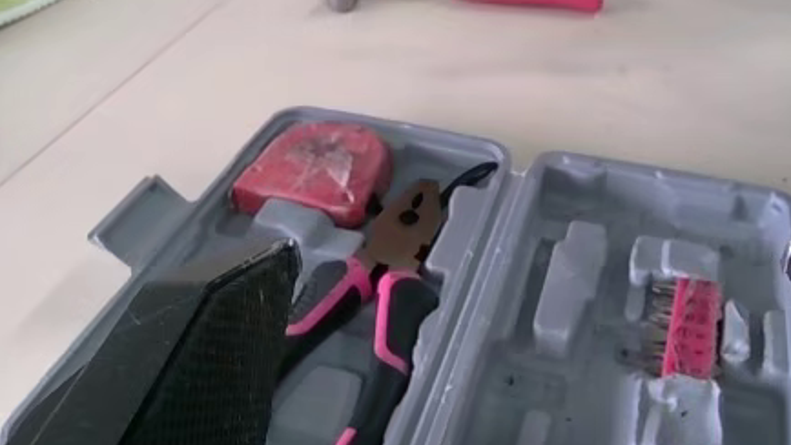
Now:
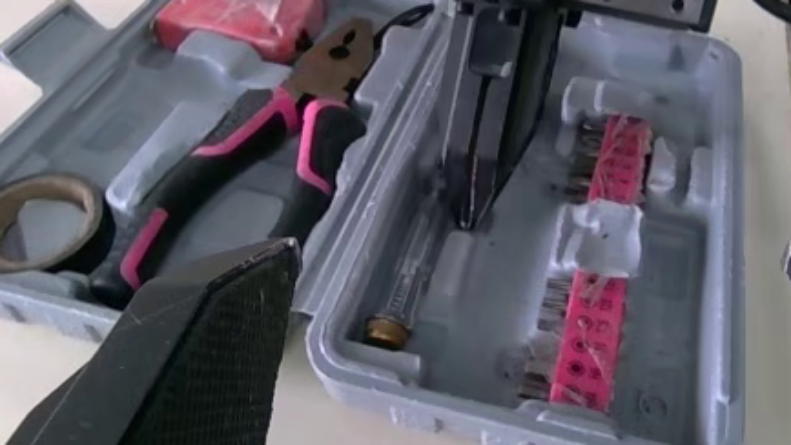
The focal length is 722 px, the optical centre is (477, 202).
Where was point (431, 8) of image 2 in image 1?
[494, 165]
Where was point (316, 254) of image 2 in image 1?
[398, 444]
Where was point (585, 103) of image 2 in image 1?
[653, 264]
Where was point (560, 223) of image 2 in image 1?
[637, 400]
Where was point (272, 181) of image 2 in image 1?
[349, 357]
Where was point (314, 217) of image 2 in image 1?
[393, 399]
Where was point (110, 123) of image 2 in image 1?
hidden
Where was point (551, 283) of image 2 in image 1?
out of view
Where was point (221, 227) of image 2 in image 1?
[302, 410]
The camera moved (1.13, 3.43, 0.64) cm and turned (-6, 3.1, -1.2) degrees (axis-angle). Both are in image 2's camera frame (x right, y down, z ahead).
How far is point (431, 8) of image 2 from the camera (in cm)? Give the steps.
Same point in image 1: (494, 165)
Lens distortion: small
With the camera's turn undone = (494, 165) rotated by (6, -3.1, 1.2) degrees = (456, 88)
Parallax in y = 88 - 8 = 80 px
Pixels from centre = 88 - 202 = -114 px
Depth = (focal length * move down - pixels from centre * move ahead) / parallax = (722 * 3.43 - (-114) * 0.64) / 80 = (2476.46 - (-72.96)) / 80 = 2549.42 / 80 = 31.9 cm
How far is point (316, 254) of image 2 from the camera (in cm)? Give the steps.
Same point in image 1: (398, 444)
Lens distortion: small
With the camera's turn undone = (398, 444) rotated by (6, -3.1, 1.2) degrees = (357, 362)
Parallax in y = 362 - 254 = 108 px
Pixels from centre = 362 - 202 = 160 px
Depth = (focal length * move down - pixels from centre * move ahead) / parallax = (722 * 3.43 - 160 * 0.64) / 108 = (2476.46 - 102.4) / 108 = 2374.06 / 108 = 22.0 cm
